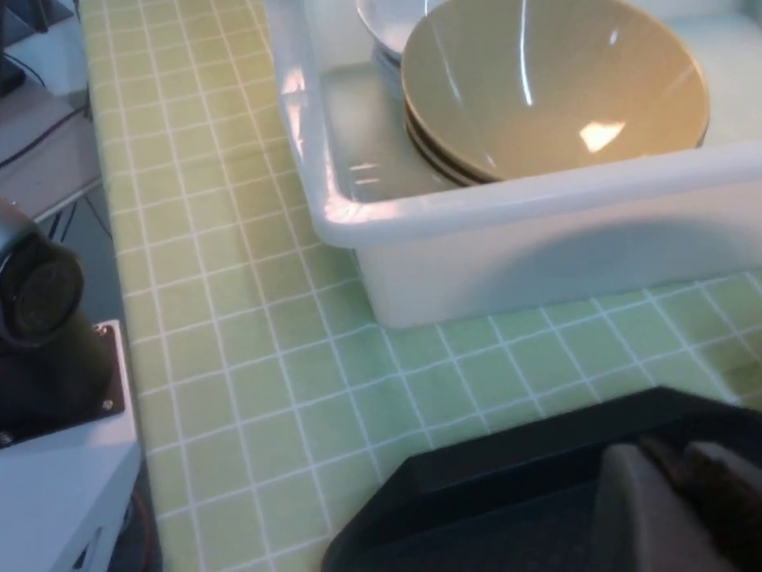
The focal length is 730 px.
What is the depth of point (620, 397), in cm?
46.7
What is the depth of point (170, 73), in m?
0.76
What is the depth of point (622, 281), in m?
0.54
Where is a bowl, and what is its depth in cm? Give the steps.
Position in the image: (554, 86)
Endpoints: (404, 90), (708, 90)
Apparent span = 708 − 404 = 304 px
Actual span ≈ 22.3 cm
Depth = focal length × actual span ÷ apparent span = 730 × 22.3 ÷ 304 = 53.5 cm
